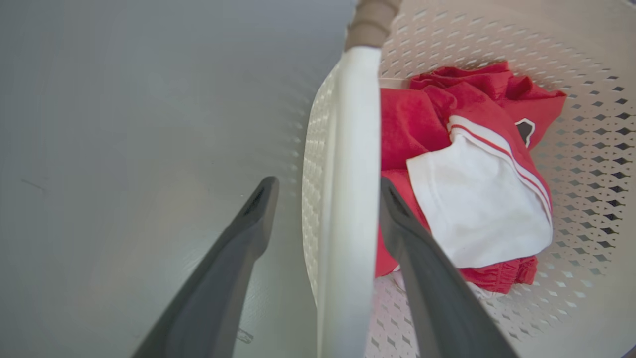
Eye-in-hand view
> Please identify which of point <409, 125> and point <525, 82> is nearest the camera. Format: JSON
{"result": "point <409, 125>"}
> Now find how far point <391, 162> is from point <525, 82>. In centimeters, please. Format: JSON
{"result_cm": 14.5}
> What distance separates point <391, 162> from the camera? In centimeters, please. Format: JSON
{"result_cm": 18.0}
